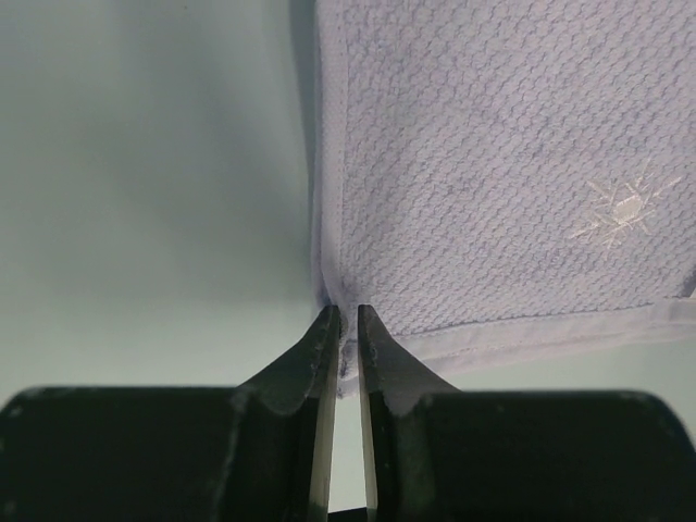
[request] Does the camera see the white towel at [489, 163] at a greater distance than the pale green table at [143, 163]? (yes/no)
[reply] yes
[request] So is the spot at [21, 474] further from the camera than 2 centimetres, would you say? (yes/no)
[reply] yes
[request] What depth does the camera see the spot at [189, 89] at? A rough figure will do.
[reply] 11 centimetres
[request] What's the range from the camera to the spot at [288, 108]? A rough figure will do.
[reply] 12 centimetres
